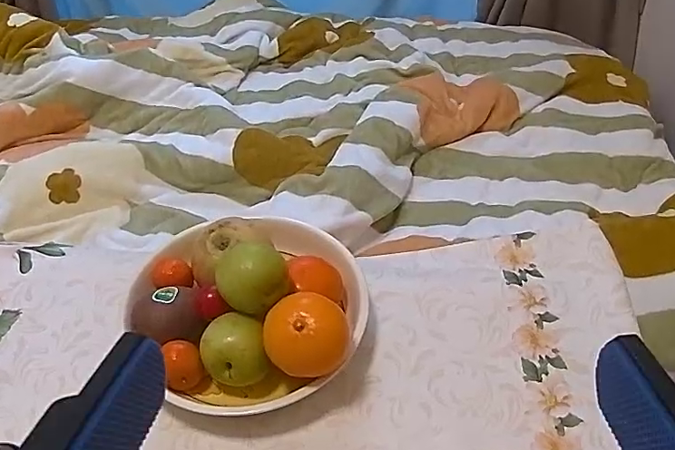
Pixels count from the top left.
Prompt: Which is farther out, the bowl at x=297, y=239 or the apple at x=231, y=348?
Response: The bowl

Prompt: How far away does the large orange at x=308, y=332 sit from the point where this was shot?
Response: 35.8 cm

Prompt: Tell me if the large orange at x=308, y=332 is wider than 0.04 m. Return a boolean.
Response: True

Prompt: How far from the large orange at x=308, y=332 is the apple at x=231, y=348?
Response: 5.9 cm

